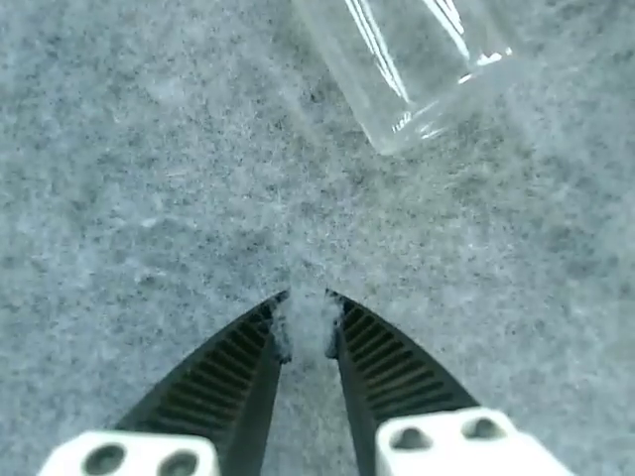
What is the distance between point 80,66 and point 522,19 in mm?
142

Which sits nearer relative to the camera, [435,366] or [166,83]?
[435,366]

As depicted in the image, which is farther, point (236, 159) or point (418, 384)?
point (236, 159)

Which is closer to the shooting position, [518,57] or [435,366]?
[435,366]

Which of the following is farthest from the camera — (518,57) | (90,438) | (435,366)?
(518,57)

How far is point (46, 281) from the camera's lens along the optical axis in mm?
147

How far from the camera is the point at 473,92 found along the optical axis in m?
0.14

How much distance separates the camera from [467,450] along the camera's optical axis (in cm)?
7.2

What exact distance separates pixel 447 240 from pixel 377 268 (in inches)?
0.90

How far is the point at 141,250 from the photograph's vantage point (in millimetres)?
145

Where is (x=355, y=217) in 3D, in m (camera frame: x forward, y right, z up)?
(0.139, 0.012, 0.006)

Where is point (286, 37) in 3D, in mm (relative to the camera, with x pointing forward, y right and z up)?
(144, -10, 64)

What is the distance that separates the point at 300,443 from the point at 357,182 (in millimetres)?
82

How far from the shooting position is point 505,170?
0.14 m

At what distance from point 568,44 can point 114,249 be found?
0.506ft

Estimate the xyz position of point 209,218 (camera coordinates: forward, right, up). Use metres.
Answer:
(0.143, -0.034, 0.006)

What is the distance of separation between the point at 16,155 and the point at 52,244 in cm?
3.3

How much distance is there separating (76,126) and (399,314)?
12.1 cm

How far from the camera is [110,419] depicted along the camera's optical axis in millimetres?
142

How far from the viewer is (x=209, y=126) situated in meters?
0.14

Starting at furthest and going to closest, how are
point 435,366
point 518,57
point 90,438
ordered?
point 518,57 > point 435,366 > point 90,438

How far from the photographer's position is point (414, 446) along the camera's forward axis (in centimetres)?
7.7

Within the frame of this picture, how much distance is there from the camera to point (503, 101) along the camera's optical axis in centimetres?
13.6
